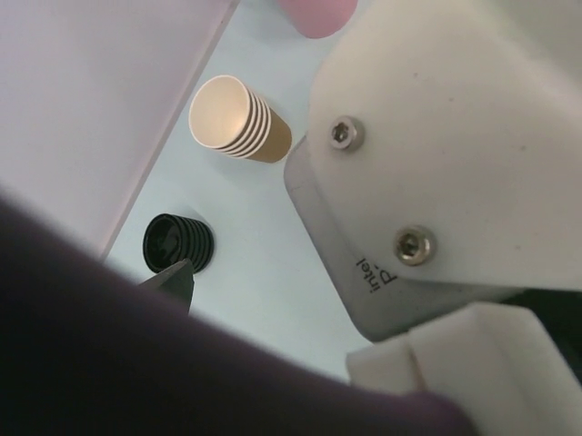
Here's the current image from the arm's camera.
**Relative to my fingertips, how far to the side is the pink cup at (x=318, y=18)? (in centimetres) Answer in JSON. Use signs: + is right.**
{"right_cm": 4}

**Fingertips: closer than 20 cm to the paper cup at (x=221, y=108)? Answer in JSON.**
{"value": false}

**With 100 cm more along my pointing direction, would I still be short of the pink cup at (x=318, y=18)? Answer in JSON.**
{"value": false}

